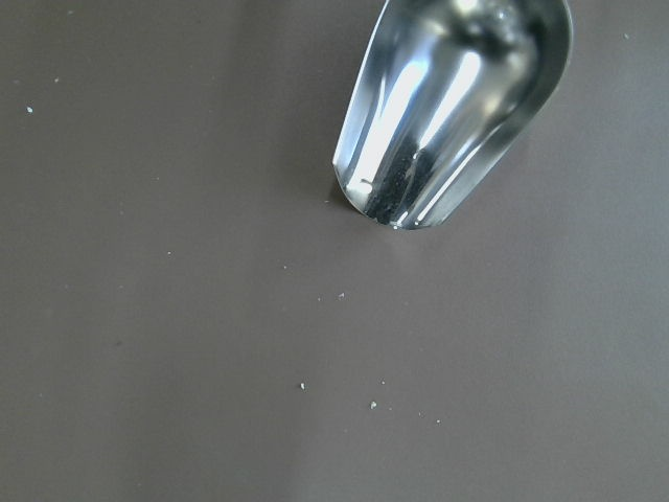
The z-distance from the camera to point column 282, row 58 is 28.6 centimetres.
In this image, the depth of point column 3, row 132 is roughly 28.3 centimetres.
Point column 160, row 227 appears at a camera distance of 27.9 centimetres.
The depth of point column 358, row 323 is 27.4 centimetres.
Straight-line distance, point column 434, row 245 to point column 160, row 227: 15.8 centimetres.
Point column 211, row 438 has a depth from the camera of 27.0 centimetres.
